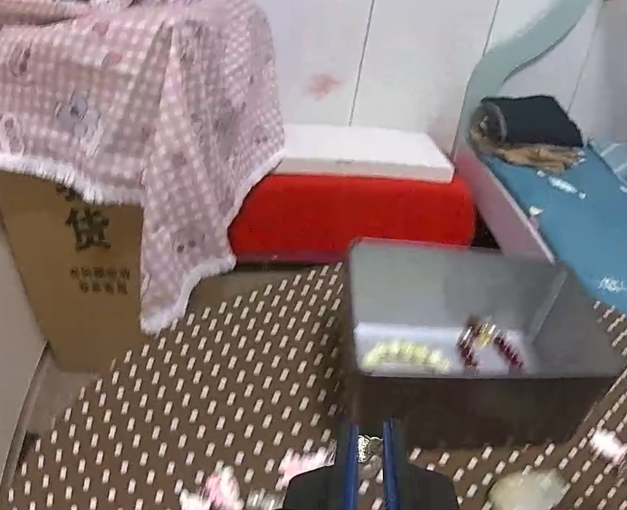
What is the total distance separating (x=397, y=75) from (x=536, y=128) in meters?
0.490

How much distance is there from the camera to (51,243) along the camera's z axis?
879 mm

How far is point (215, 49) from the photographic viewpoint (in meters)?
0.841

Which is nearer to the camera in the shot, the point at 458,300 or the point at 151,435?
the point at 151,435

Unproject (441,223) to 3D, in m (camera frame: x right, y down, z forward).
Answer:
(0.391, -0.103, 1.370)

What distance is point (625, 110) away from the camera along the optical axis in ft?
4.796

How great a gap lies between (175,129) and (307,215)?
65.4cm

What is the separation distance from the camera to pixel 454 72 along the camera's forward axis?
4.710 feet

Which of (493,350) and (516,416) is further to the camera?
(493,350)

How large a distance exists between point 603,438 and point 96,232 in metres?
0.919

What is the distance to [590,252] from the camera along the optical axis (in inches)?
37.55

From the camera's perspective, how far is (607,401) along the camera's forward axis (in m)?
0.255

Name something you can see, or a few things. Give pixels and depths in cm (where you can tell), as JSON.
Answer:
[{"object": "small trinket", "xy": [369, 448]}, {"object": "table", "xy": [136, 439], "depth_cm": 22.5}, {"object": "brown carton", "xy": [77, 269], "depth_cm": 92.2}]

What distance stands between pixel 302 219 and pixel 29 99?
2.723 ft

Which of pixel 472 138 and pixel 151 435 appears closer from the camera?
pixel 151 435

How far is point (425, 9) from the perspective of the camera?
51.41 inches

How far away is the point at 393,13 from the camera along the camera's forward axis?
4.325ft

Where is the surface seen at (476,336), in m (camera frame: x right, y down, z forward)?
(0.111, 0.055, 0.294)
